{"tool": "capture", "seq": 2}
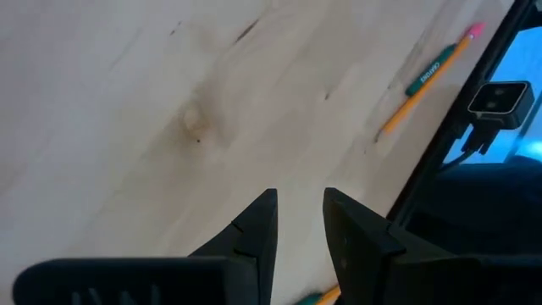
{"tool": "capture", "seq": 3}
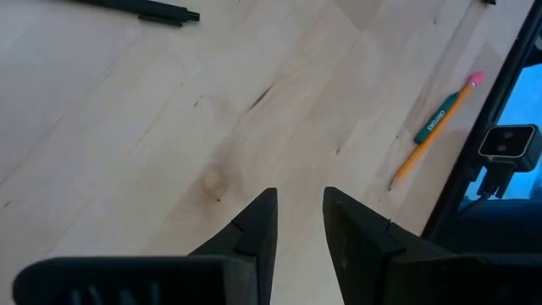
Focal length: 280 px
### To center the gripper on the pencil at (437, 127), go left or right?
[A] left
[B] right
[B] right

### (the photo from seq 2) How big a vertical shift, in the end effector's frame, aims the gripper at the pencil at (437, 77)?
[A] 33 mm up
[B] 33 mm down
[A] 33 mm up

